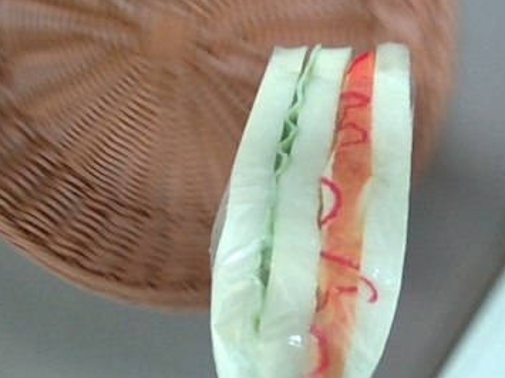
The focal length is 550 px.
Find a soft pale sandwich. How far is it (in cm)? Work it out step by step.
Pixel: (312, 238)
Endpoints: (211, 296), (395, 308)
Apparent size = sqrt((395 - 211)^2 + (308 - 296)^2) = 184 px
Actual size: about 4.7 cm
Depth = focal length * actual size / apparent size = 550 * 4.7 / 184 = 14.0 cm
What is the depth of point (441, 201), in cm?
32.9
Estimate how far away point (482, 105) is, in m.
0.307
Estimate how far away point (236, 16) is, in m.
0.294
